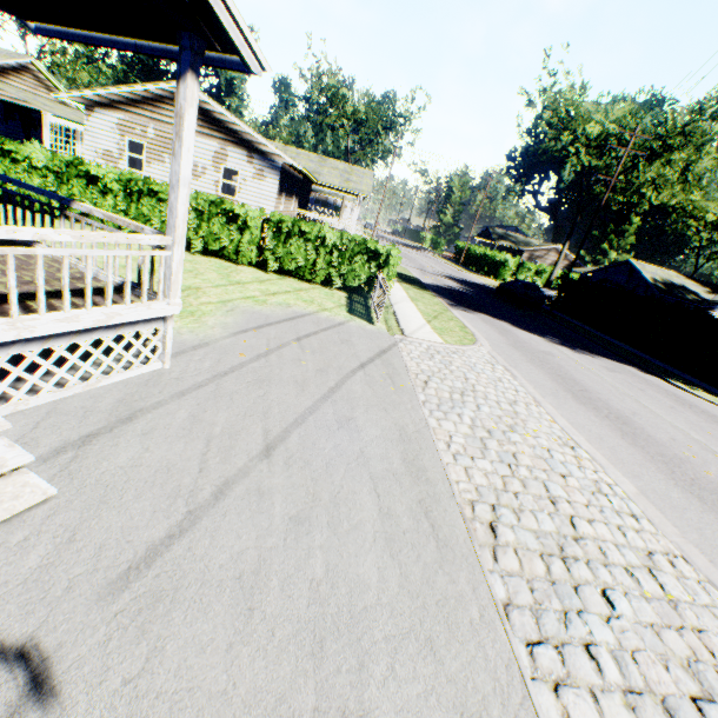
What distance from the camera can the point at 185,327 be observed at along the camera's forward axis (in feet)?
25.7

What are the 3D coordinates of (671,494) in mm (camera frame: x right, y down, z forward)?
(5519, 2408, 6708)

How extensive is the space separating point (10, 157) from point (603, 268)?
4699cm

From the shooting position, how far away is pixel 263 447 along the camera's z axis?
4.90 metres

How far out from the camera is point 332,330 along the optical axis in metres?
10.4

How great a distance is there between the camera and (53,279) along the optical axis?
5653 mm

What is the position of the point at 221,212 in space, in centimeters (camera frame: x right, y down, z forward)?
(-507, -540, 1392)

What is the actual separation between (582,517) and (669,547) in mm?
1233

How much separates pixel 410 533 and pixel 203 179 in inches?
876

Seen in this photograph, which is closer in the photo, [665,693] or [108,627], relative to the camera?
[108,627]

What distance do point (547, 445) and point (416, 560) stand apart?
437cm

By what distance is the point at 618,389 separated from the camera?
41.7ft

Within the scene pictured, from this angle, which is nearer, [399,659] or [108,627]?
[108,627]

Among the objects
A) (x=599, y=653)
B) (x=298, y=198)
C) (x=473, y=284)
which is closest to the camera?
(x=599, y=653)

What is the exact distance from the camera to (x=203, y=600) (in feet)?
9.67

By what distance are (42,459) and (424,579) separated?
4.04 meters

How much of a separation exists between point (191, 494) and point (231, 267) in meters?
11.8

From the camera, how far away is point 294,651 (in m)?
2.79

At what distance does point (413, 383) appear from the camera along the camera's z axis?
835cm

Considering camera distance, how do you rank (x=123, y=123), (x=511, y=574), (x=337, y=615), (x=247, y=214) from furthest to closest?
(x=123, y=123)
(x=247, y=214)
(x=511, y=574)
(x=337, y=615)

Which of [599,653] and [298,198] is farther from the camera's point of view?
[298,198]

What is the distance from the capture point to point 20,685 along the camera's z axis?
2.21 m

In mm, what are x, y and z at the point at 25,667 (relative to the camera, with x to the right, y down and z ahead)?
(-2088, 1934, 2291)
